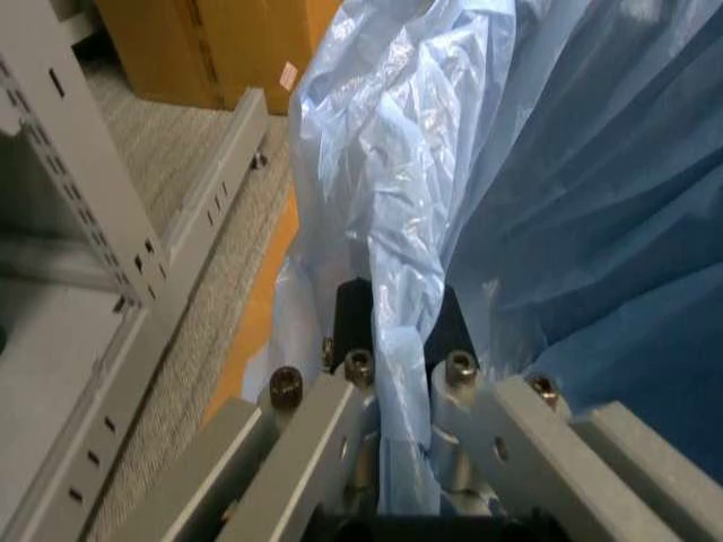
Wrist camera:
What's the distance from my viewpoint to pixel [109, 171] in cm?
Answer: around 43.3 cm
Which is nearest the camera out of the blue bag at [395, 283] and pixel [64, 442]?
Answer: the blue bag at [395, 283]
Order pixel [260, 111] and pixel [407, 51] by distance to the camera: which is closest?
Answer: pixel [407, 51]
